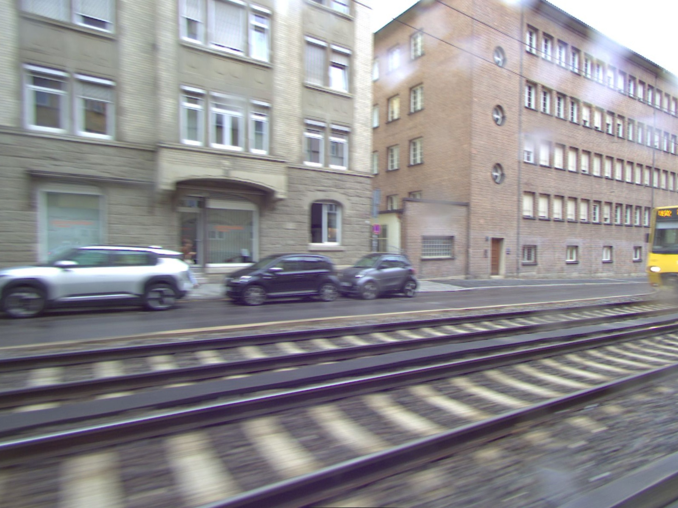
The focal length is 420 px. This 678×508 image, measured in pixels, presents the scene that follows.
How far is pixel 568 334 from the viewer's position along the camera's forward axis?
25.5ft

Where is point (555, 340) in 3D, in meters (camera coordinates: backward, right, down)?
(-7.49, 3.99, 1.52)

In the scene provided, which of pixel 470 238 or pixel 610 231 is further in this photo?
pixel 610 231

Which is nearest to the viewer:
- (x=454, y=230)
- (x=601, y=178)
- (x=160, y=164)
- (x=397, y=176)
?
(x=160, y=164)

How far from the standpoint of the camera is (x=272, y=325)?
7.93 meters

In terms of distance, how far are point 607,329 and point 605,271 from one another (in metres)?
27.8

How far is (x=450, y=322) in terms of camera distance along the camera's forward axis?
945cm

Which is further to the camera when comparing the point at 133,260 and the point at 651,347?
the point at 133,260

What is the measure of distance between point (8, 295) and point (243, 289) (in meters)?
5.10

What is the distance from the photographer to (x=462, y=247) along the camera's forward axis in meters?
23.4

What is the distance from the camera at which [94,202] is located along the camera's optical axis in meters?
14.5

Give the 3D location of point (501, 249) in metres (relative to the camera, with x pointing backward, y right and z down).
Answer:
(-25.03, 9.95, -0.29)

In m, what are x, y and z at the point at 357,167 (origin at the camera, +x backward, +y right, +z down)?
(-19.41, 0.90, -3.84)

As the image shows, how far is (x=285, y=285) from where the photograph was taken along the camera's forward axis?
1263 centimetres

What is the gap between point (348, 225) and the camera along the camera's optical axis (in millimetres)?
19204

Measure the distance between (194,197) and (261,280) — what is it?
236 inches

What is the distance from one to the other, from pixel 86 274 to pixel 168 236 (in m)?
5.49

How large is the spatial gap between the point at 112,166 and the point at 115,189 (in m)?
0.70

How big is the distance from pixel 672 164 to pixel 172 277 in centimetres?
4596

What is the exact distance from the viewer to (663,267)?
604 inches

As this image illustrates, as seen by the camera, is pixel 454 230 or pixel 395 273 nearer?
pixel 395 273

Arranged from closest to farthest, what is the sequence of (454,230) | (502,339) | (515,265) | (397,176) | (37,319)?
(502,339) → (37,319) → (454,230) → (515,265) → (397,176)

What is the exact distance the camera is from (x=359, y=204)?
19431 mm
